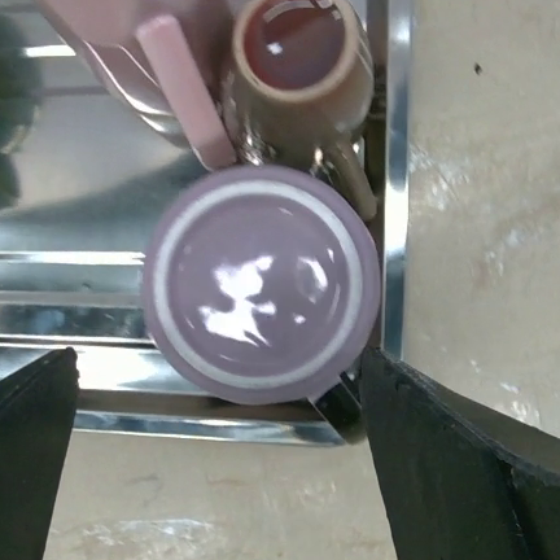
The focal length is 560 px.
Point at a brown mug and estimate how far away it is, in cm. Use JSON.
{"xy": [300, 71], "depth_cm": 18.6}
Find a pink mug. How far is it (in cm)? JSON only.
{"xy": [151, 21], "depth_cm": 19.3}
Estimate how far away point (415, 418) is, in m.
0.10
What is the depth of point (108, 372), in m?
0.29
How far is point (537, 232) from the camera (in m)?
0.26
